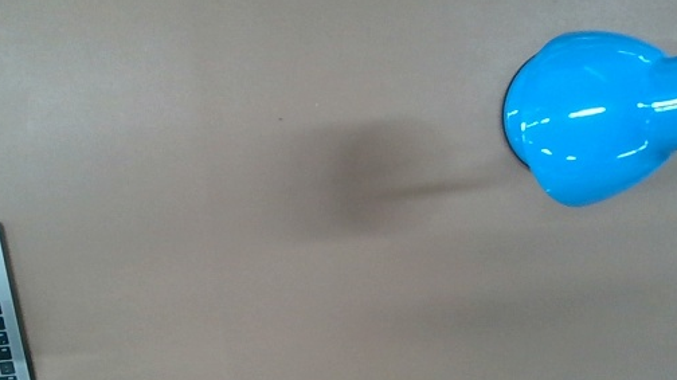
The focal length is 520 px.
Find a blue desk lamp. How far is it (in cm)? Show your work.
Pixel: (601, 106)
Endpoints: (608, 32), (608, 196)
Size in the image = 196 - 32 = 164 px
True size ≈ 10.5 cm
Distance from the camera = focal length · true size / size in the image = 520 · 10.5 / 164 = 33.3 cm
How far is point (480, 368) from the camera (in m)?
0.62
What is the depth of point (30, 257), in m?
0.59
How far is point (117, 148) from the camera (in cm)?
57.1
